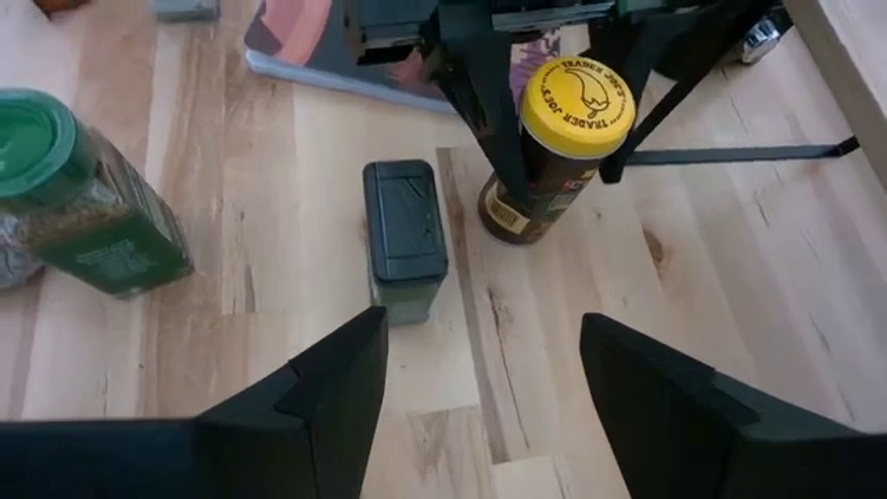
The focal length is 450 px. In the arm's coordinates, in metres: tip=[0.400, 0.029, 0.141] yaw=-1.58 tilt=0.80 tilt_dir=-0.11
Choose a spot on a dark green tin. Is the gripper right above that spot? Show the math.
Dark green tin: at (405, 236)
Spot straight below the gripper: (437, 402)
Error right in the image ≈ -0.022 m
Error up in the image ≈ 0.056 m
Image right, in the arm's axes = (cos(yaw), sin(yaw)) = (cos(-1.58), sin(-1.58)) = (-0.009, -1.000)
Image up, in the arm's axes = (-sin(yaw), cos(yaw)) = (1.000, -0.009)
Move = error right × image right + error up × image up = -0.022 × (-0.009, -1.000) + 0.056 × (1.000, -0.009) = (0.056, 0.021) m
Goal = tip + move = (0.400, 0.029) + (0.056, 0.021) = (0.456, 0.050) m
Length of the move = √(0.056² + 0.021²) = 0.060 m
Lined up (within 0.02 m)? 0.060 ≥ 0.02, so no
